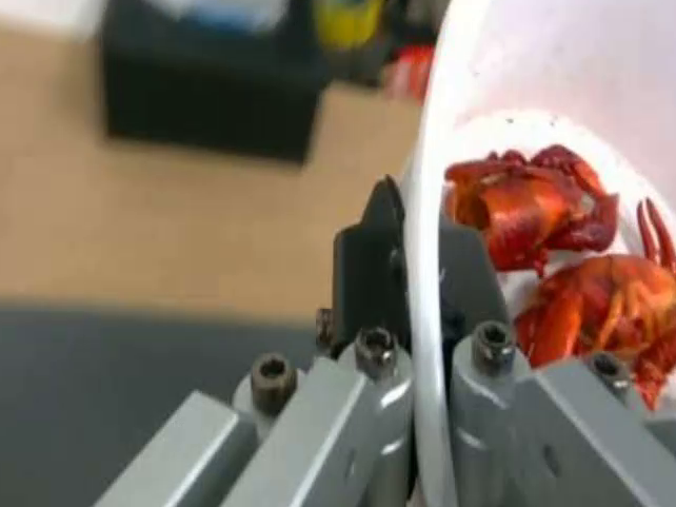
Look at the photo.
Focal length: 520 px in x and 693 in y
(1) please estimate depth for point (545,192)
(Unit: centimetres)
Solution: 19.5 centimeters
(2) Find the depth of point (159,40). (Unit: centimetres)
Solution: 44.5 centimeters
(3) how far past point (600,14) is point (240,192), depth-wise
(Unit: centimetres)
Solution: 29.4 centimeters
